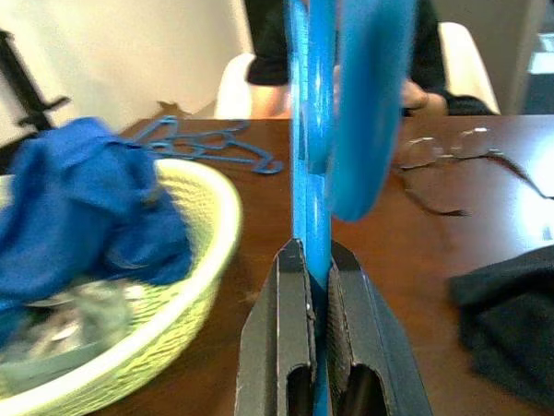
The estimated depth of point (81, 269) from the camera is 0.357 m.
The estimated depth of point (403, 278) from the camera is 0.332 m.
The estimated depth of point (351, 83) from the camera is 0.049 m.
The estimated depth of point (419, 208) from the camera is 0.406 m.
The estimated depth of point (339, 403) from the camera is 0.071 m.
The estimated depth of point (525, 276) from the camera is 0.241 m.
